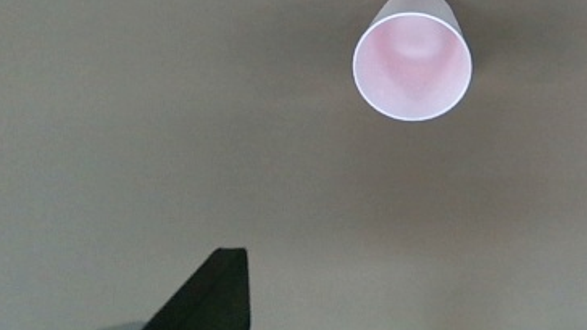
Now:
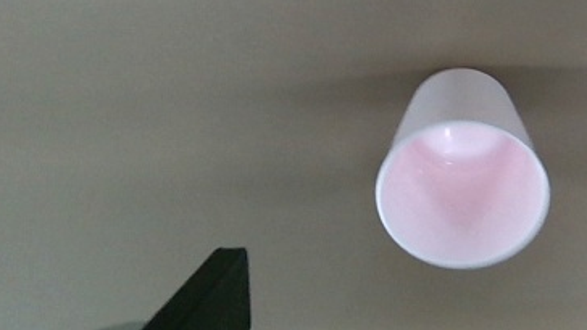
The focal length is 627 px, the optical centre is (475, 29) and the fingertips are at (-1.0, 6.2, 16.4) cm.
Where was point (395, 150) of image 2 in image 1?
[366, 38]
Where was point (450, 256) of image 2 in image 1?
[405, 115]
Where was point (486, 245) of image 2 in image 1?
[431, 108]
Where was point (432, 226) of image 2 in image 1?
[393, 95]
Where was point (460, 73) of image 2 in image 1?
out of view
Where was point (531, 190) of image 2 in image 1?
[463, 69]
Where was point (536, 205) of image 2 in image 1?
[465, 79]
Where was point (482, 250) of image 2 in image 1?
[428, 111]
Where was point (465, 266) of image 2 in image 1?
[416, 120]
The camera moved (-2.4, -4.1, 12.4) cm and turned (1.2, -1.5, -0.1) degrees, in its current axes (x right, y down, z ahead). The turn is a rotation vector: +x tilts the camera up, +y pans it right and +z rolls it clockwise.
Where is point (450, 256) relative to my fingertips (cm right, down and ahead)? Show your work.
Match in image 1: (405, 115)
Lens distortion: small
With the camera's turn undone = (405, 115) rotated by (-1.2, 1.5, 0.1) degrees = (421, 128)
Disparity in y = 128 - 256 = -128 px
Pixels from centre = 128 - 29 = 99 px
Depth = (focal length * move down - pixels from centre * move ahead) / disparity = (627 * (-4.1) - 99 * 12.4) / (-128) = (-2570.7 - 1227.6) / (-128) = -3798.3 / (-128) = 29.7 cm
Right of the camera = (x - centre x) * depth / focal length = (450 - 475) * 29.7 / 627 = -1.2 cm
Down from the camera = (y - centre y) * depth / focal length = (256 - 29) * 29.7 / 627 = 10.8 cm
Offset = (right, down, depth) - fingertips = (-1.2, 10.8, 29.7) - (-1.0, 6.2, 16.4) = (-0.2, 4.6, 13.3) cm
Between the fingers? no
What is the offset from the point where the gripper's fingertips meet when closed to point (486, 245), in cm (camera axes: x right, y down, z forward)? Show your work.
Match in image 1: (431, 108)
Lens distortion: small
With the camera's turn undone = (431, 108) rotated by (-1.2, 1.5, 0.1) degrees = (447, 121)
Disparity in y = 121 - 245 = -124 px
Pixels from centre = 121 - 29 = 92 px
Depth = (focal length * move down - pixels from centre * move ahead) / disparity = (627 * (-4.1) - 92 * 12.4) / (-124) = (-2570.7 - 1140.8) / (-124) = -3711.5 / (-124) = 29.9 cm
Right of the camera = (x - centre x) * depth / focal length = (486 - 475) * 29.9 / 627 = 0.5 cm
Down from the camera = (y - centre y) * depth / focal length = (245 - 29) * 29.9 / 627 = 10.3 cm
Offset = (right, down, depth) - fingertips = (0.5, 10.3, 29.9) - (-1.0, 6.2, 16.4) = (1.5, 4.1, 13.5) cm
Between the fingers? no
